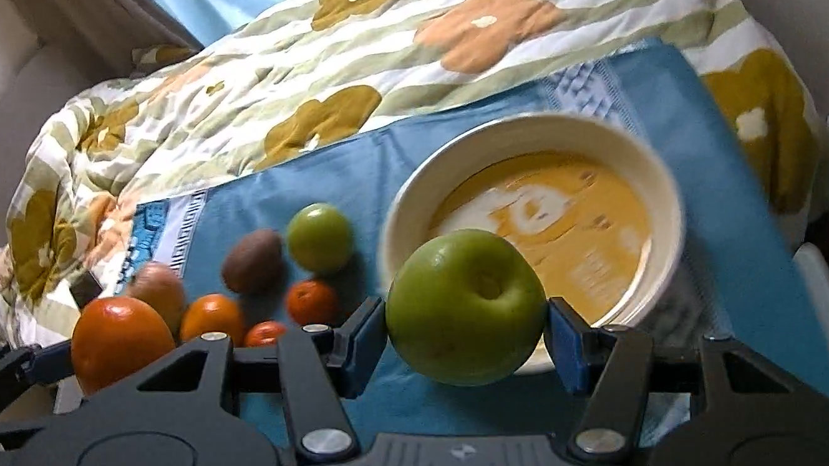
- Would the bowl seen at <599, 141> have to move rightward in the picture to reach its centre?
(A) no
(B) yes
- (A) no
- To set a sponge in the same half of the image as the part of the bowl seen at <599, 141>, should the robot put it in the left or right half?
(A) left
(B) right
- (B) right
